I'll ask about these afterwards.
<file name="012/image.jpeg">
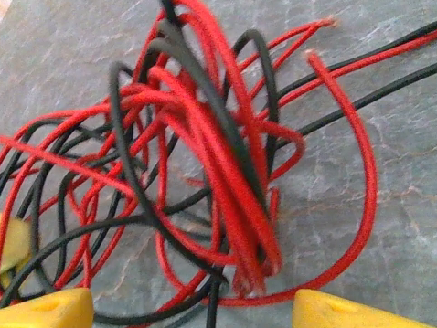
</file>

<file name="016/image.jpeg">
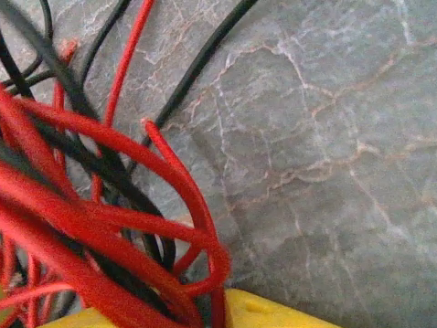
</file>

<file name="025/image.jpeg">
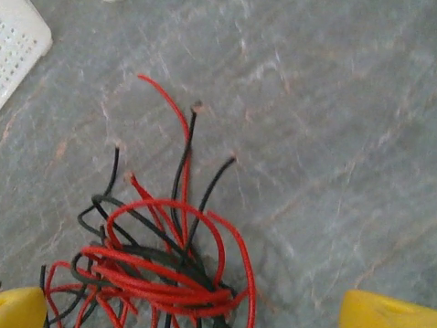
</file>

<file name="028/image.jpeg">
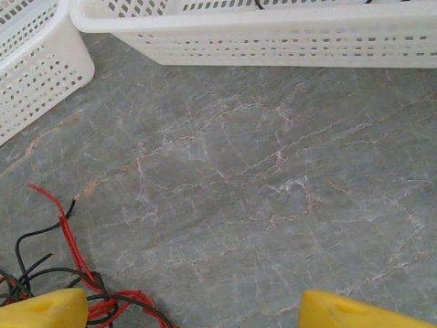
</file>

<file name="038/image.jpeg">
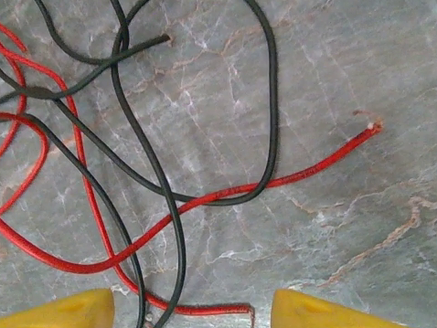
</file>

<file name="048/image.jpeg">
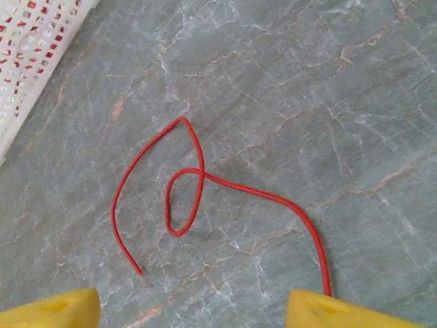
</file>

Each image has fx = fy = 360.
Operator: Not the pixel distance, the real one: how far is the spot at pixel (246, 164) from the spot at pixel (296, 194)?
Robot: roughly 0.037 metres
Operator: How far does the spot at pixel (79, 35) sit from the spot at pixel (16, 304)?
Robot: roughly 0.292 metres
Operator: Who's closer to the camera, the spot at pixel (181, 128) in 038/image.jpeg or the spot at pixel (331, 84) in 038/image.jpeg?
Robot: the spot at pixel (331, 84) in 038/image.jpeg
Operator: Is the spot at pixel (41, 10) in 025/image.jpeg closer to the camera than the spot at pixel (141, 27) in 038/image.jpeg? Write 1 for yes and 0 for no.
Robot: 0
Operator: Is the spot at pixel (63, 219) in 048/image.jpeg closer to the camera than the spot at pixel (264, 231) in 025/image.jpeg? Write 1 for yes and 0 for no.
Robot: 0
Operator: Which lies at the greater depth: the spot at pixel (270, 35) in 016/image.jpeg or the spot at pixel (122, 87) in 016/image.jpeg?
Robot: the spot at pixel (122, 87) in 016/image.jpeg
